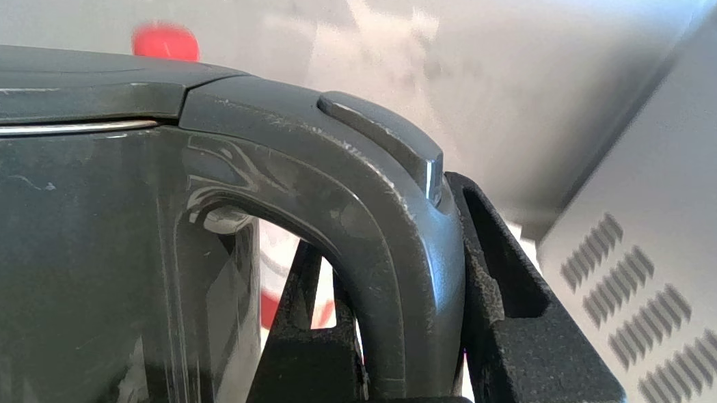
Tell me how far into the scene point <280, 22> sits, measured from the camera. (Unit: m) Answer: Roughly 0.354 m.
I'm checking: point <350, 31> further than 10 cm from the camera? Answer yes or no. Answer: Yes.
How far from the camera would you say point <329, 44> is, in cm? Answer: Roughly 37.3 cm.
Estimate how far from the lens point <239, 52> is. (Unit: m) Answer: Roughly 0.369 m.
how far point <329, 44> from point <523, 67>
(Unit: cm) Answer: Roughly 18.5 cm.
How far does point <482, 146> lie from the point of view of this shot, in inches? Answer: Roughly 18.6 in.
